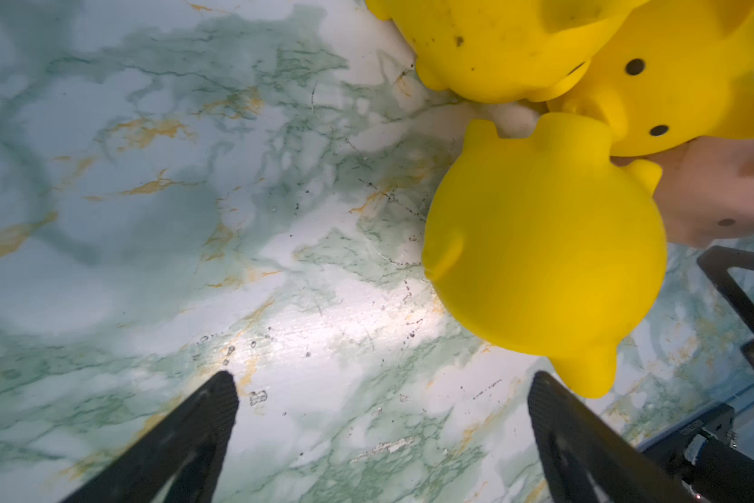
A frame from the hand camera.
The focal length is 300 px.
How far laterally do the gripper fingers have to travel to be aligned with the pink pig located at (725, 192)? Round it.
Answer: right: 9 in
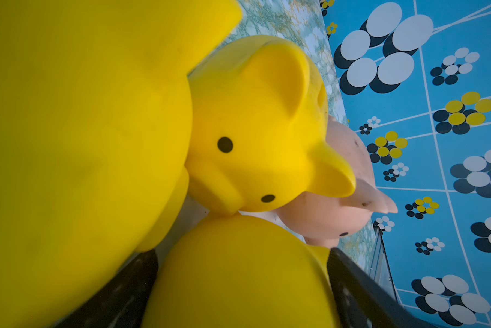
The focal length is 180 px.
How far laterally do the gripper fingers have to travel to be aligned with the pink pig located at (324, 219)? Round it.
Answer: right: 3 in
